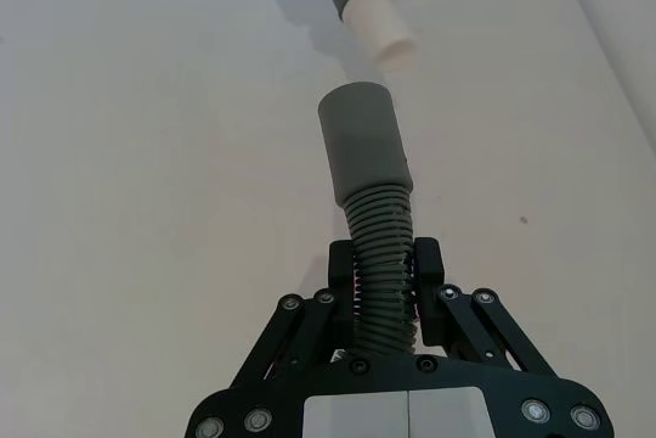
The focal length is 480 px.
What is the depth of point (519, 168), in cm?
32.1
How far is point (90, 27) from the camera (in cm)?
28.4
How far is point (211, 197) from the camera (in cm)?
26.1
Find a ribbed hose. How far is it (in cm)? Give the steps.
Position in the image: (378, 211)
Endpoints: (356, 271), (410, 269)
Size in pixels = √((410 − 356)² + (271 − 269)²) = 54 px
Actual size ≈ 1.8 cm
Distance from the camera = focal length × actual size ÷ size in pixels = 480 × 1.8 ÷ 54 = 16.0 cm
